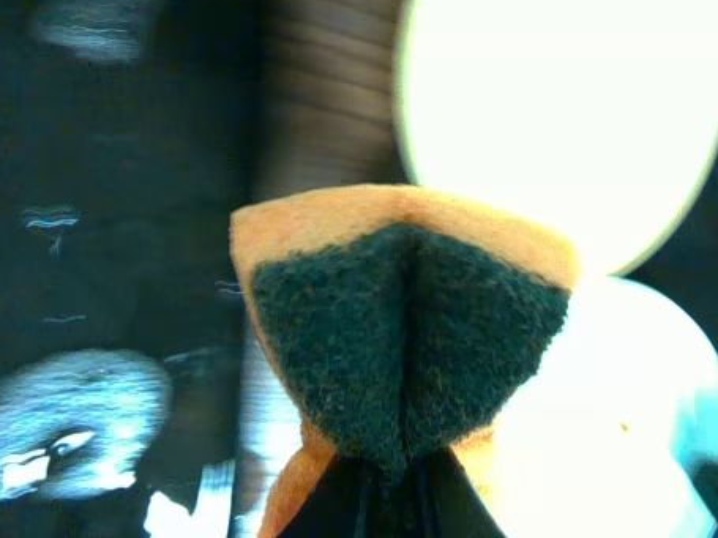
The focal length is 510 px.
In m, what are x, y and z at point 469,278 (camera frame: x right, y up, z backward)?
(0.016, -0.001, -0.072)

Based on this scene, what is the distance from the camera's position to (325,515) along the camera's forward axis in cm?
6.2

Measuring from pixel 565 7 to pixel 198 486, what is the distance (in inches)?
10.72

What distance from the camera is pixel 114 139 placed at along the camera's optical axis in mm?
205

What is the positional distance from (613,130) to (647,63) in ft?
0.12

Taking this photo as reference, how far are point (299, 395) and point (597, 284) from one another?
0.795ft

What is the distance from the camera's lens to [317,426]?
0.249 ft

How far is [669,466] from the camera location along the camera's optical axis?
295 mm

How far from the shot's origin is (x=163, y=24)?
206 millimetres

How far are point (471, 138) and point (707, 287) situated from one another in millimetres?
201

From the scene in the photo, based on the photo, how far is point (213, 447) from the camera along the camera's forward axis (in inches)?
8.96

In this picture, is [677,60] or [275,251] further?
[677,60]

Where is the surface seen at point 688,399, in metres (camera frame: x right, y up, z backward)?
(0.202, -0.080, -0.298)

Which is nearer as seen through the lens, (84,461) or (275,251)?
(275,251)

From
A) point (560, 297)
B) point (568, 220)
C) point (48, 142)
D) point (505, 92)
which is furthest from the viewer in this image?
point (568, 220)

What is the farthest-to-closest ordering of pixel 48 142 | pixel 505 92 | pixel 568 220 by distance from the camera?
1. pixel 568 220
2. pixel 505 92
3. pixel 48 142

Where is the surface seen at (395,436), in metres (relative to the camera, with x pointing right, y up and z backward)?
(0.005, -0.025, -0.076)

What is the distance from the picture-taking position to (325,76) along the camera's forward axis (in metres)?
0.23

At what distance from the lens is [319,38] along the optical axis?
22.7 centimetres

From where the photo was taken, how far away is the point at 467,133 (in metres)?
0.23

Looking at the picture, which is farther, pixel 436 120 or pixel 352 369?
pixel 436 120

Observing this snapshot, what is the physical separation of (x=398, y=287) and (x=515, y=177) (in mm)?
187
